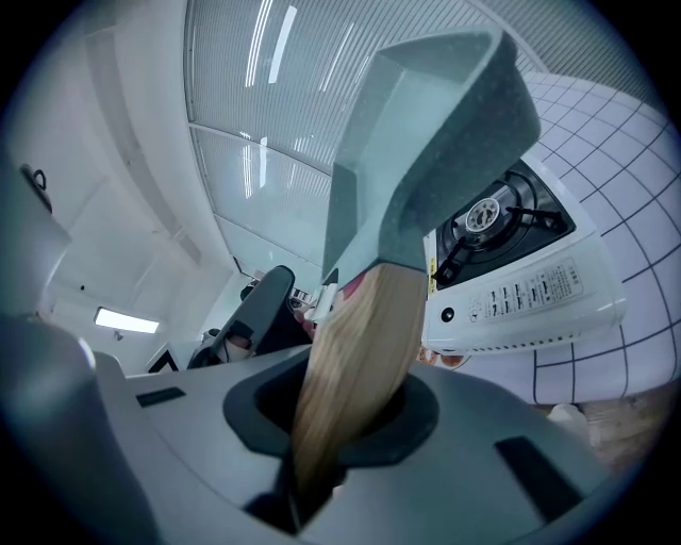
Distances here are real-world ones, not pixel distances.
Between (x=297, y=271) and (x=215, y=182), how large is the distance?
1.428 metres

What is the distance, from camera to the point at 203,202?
145.1cm

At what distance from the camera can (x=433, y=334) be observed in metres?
0.206

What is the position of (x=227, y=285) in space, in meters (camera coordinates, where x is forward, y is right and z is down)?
(3.144, -2.478, 0.361)

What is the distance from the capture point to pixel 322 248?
154.0cm

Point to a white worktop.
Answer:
(627, 160)

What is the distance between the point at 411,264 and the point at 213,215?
7.479 ft

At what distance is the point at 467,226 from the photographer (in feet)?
0.724

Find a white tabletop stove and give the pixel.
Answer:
(520, 278)

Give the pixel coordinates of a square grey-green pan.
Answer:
(426, 139)

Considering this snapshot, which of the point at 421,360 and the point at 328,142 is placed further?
the point at 328,142

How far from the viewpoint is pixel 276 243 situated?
1721mm

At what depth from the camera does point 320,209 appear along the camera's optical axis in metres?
1.128

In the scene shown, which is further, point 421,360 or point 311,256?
point 311,256

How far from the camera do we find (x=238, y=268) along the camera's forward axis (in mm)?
3125

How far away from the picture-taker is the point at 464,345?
6.46 inches

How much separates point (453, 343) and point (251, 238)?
82.58 inches

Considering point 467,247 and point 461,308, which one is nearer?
point 461,308

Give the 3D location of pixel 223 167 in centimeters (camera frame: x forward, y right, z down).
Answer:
(100.5, -92.6, -81.9)

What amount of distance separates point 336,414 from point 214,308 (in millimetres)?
3932
